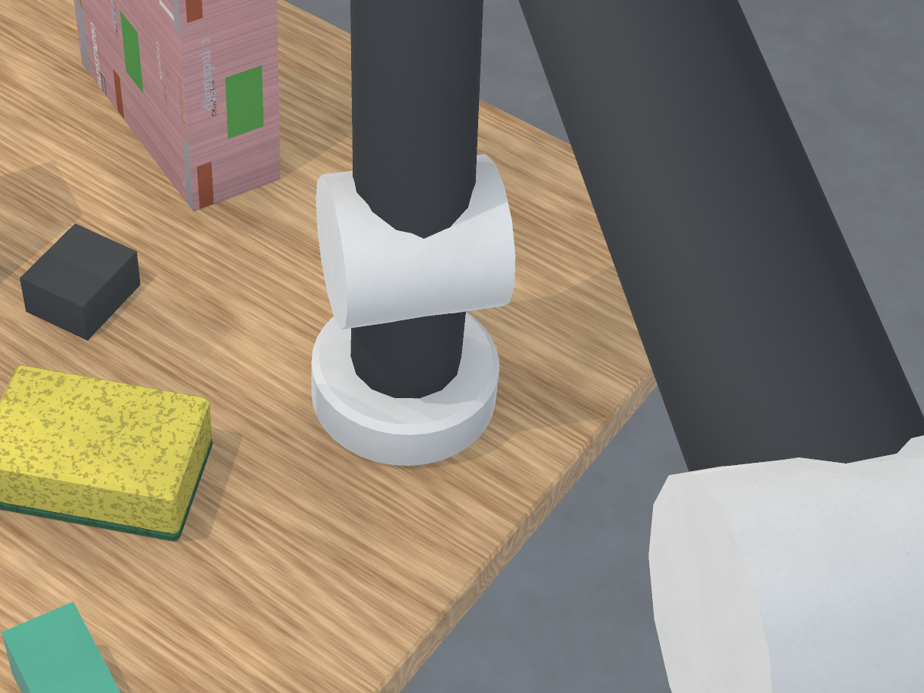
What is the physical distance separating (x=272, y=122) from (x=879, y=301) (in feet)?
3.877

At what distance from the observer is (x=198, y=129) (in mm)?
1008

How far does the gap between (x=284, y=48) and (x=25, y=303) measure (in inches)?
11.25

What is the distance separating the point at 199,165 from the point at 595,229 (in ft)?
0.814

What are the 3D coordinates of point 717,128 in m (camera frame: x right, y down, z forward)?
(0.069, -0.059, 0.458)

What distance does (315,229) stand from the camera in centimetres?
105.1

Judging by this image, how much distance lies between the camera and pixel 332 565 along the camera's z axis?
888 mm

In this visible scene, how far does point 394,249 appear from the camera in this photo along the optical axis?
832 mm

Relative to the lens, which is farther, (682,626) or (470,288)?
(470,288)

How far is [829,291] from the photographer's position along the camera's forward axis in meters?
0.434

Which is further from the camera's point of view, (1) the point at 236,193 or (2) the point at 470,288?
(1) the point at 236,193

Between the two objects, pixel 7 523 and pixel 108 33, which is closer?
pixel 7 523

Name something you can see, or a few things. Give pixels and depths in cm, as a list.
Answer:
- block [80,281]: 97.0 cm

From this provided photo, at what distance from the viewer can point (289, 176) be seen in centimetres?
108.1

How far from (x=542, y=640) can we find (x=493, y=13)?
3.311 feet

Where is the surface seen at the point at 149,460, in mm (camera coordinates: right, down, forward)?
(-161, 59, 876)

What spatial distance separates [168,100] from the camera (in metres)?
1.013

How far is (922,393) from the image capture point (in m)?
1.949
